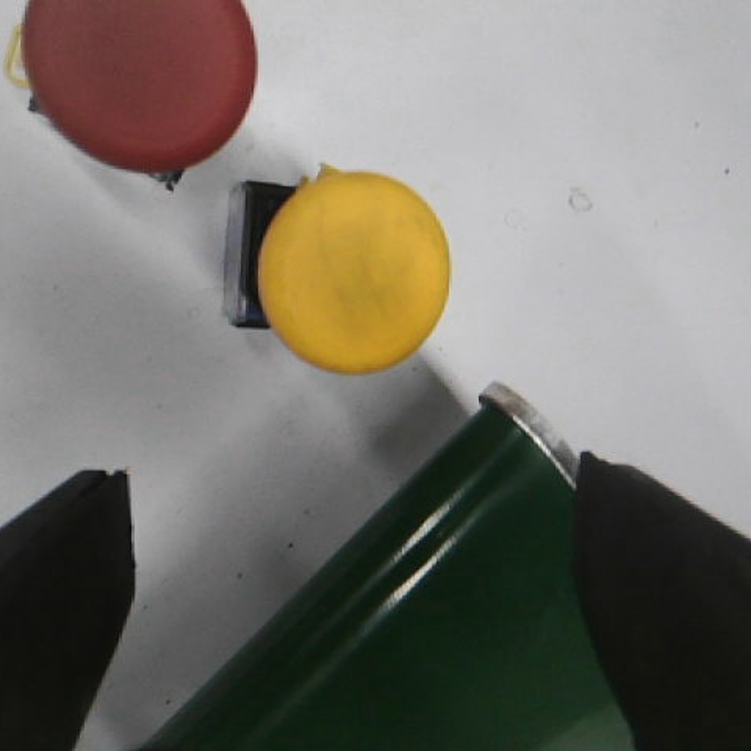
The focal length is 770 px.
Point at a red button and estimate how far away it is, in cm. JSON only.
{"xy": [144, 82], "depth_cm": 13.1}
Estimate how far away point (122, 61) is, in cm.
13.0
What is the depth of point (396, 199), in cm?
14.7
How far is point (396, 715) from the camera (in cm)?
17.1
